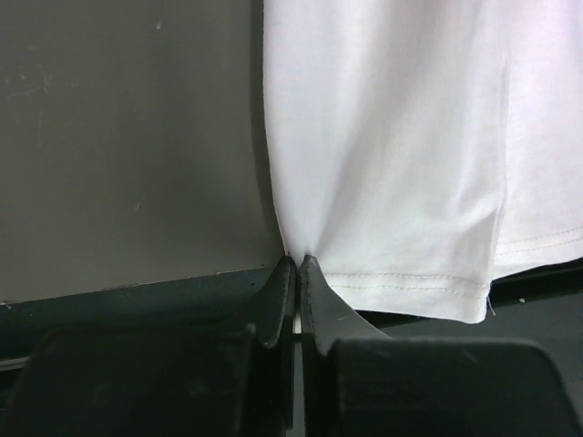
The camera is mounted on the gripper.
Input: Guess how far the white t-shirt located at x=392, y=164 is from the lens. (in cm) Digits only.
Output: 13.9
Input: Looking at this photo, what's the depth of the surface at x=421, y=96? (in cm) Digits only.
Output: 13.3
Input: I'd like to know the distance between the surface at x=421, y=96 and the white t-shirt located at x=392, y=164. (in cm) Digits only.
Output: 2.7
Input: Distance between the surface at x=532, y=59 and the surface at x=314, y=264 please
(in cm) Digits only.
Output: 11.6
